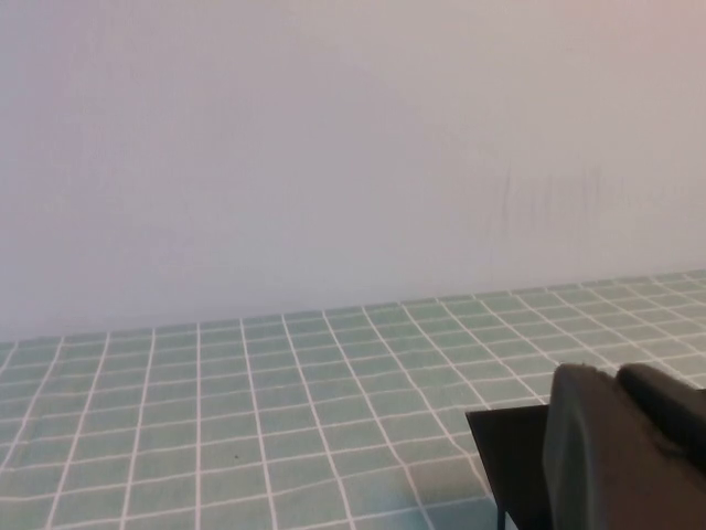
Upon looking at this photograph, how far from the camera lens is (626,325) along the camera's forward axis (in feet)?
2.444

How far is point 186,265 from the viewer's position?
762mm

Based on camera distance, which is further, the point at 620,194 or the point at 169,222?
the point at 620,194

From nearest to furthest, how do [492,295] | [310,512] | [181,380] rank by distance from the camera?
1. [310,512]
2. [181,380]
3. [492,295]

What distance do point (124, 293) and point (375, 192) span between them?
1.015 feet

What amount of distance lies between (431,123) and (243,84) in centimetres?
21.6

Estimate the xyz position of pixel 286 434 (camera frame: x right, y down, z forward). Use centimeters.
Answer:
(-5.1, 13.1, 54.7)

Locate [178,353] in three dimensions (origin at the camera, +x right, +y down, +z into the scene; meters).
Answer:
(-0.181, 0.084, 0.712)

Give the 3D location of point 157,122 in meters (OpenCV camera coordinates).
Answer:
(-0.197, -0.158, 0.691)

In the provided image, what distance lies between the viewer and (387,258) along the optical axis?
2.674 ft

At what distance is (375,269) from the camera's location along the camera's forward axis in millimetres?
817

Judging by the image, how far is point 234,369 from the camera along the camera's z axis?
0.671 meters

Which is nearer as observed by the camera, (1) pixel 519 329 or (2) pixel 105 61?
(2) pixel 105 61

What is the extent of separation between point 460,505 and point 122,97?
50.2 centimetres

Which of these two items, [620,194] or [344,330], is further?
[620,194]

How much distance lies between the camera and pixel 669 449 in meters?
0.084

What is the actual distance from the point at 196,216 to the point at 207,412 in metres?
0.245

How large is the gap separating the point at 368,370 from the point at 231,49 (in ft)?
1.158

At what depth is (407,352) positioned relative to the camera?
2.277ft

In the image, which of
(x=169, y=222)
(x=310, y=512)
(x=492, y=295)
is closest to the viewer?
(x=310, y=512)

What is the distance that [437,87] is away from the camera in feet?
2.451

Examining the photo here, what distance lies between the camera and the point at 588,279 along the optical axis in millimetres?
890

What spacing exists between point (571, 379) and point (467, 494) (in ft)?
1.267
